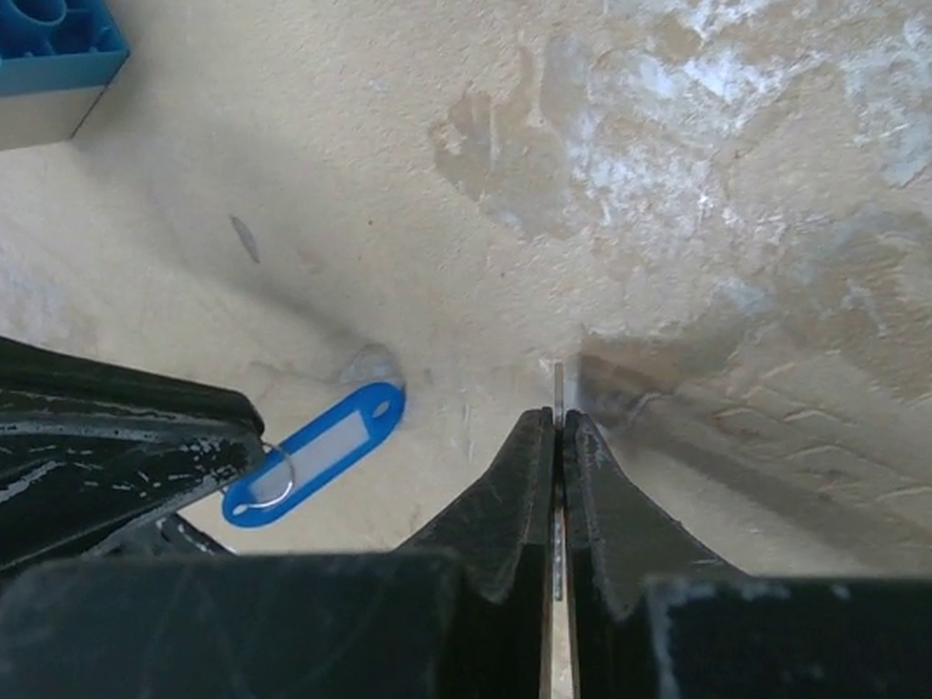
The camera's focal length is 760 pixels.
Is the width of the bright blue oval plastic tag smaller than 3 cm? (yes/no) yes
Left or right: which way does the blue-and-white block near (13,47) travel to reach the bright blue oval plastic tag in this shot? right
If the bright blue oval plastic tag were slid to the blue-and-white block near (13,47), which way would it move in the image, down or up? up
